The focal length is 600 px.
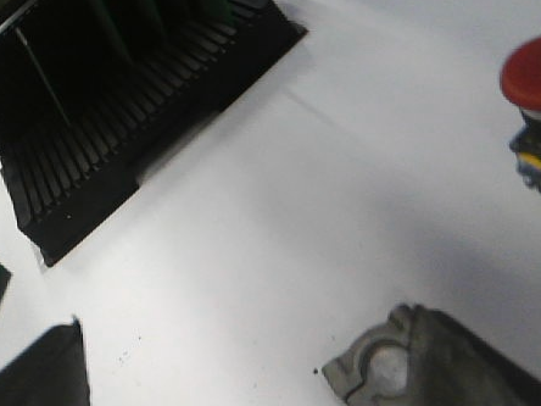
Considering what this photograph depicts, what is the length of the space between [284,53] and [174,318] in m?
0.219

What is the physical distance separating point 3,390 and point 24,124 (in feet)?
1.637

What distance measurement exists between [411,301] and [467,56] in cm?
16.2

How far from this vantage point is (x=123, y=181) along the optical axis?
0.443 metres

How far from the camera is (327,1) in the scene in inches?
18.42

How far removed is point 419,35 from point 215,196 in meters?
0.171

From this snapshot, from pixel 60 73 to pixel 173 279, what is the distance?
0.253 meters

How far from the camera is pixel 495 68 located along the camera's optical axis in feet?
1.174

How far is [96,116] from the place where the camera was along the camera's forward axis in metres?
0.476

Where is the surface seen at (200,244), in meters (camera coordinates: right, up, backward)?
(-0.046, -0.027, -0.388)

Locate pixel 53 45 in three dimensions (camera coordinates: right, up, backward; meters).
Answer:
(-0.191, 0.138, -0.519)

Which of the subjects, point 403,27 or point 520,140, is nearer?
point 520,140

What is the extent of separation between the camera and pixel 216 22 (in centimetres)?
46.3

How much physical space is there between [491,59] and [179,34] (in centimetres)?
24.2

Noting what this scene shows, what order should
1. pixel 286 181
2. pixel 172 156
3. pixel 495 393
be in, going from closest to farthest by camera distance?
pixel 495 393 → pixel 286 181 → pixel 172 156

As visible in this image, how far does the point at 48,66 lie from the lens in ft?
1.706

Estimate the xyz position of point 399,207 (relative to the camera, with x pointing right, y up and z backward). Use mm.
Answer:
(71, -3, -336)

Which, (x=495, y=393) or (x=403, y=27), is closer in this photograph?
(x=495, y=393)

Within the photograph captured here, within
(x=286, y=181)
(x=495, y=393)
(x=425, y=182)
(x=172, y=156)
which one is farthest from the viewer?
(x=172, y=156)

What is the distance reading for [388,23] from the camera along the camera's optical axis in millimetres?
421

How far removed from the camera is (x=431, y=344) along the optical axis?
0.104m

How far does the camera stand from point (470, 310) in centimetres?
28.8
